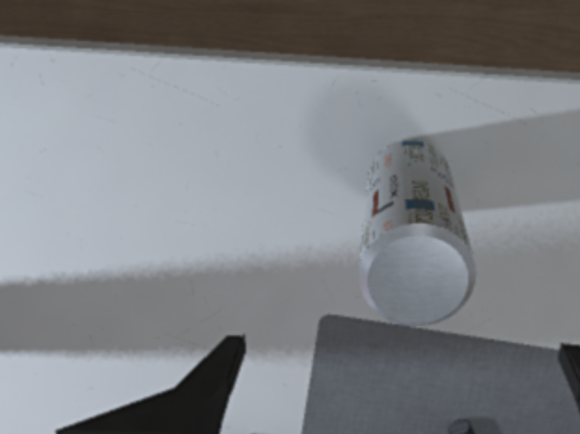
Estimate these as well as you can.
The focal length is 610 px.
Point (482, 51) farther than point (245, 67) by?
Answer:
79.8 centimeters.
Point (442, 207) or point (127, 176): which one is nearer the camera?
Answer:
Point (442, 207).
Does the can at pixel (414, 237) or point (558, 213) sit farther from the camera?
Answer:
Point (558, 213).
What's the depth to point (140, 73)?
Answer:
38.8 centimeters.
